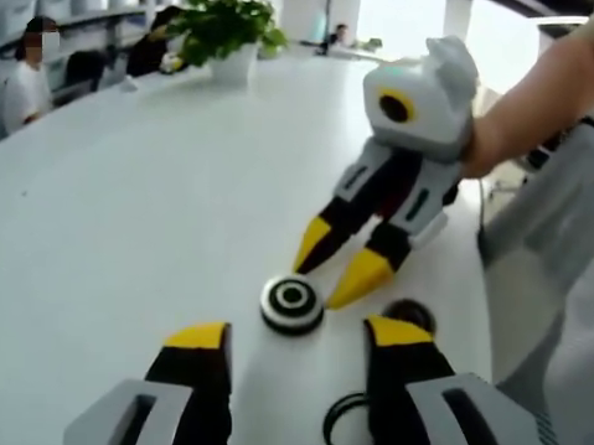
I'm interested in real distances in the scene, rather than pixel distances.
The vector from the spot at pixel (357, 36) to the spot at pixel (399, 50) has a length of 86.1 cm.
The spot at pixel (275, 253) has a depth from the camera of 22.2 cm.
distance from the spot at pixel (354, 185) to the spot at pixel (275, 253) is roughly 8.6 cm
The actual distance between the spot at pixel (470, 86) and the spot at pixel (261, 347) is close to 21.6 cm.
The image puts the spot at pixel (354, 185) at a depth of 19.9 cm.
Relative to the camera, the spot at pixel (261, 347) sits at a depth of 15.8 cm.
